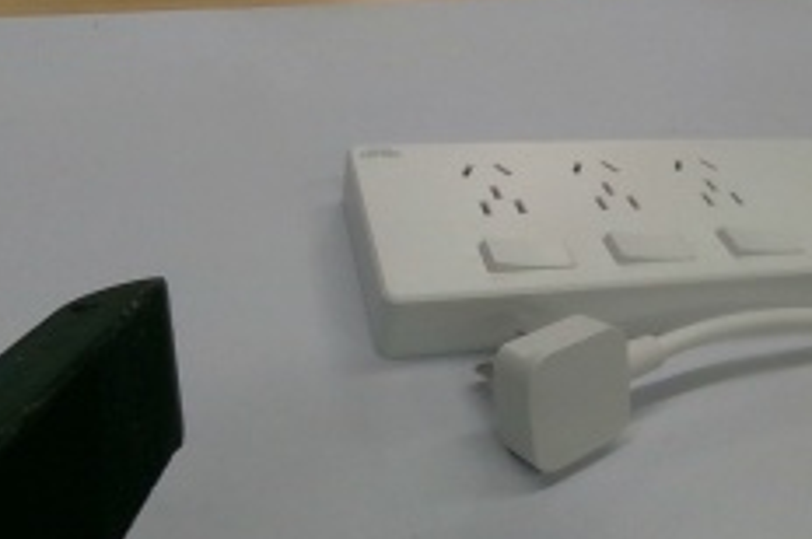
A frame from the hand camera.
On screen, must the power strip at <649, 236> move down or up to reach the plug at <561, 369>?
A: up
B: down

B: down

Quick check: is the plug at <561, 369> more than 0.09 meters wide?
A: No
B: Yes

A: No

